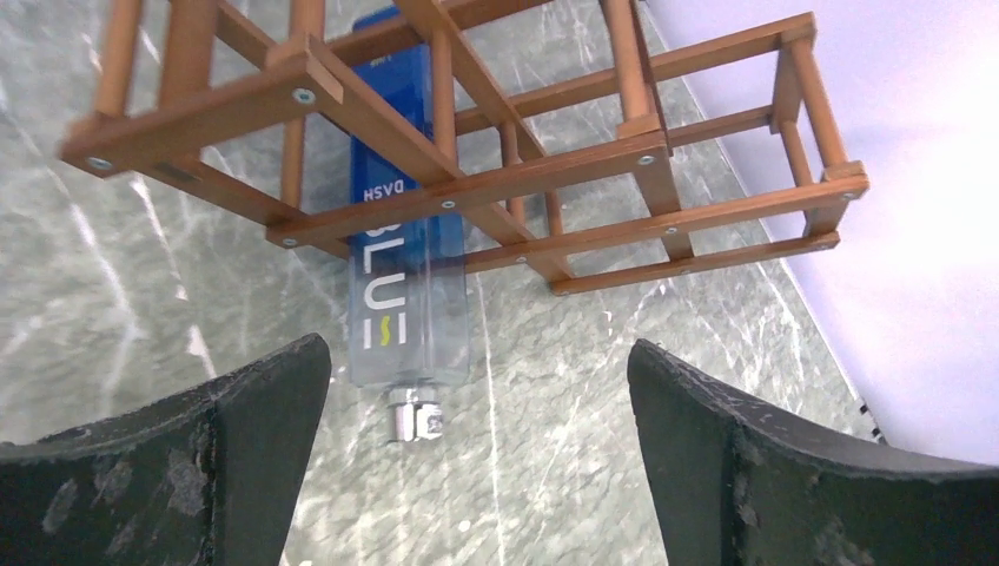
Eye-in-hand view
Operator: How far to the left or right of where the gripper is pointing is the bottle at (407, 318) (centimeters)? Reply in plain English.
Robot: Laterally, the bottle at (407, 318) lies away from the gripper tips by 4.9 cm left.
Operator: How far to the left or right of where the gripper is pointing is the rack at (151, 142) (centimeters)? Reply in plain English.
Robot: Laterally, the rack at (151, 142) lies away from the gripper tips by 13.5 cm left.
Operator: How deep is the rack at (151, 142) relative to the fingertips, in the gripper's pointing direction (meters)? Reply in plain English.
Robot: Along the tool axis, the rack at (151, 142) sits beyond the tool tip by 0.092 m.
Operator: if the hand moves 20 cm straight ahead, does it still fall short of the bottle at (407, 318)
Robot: No
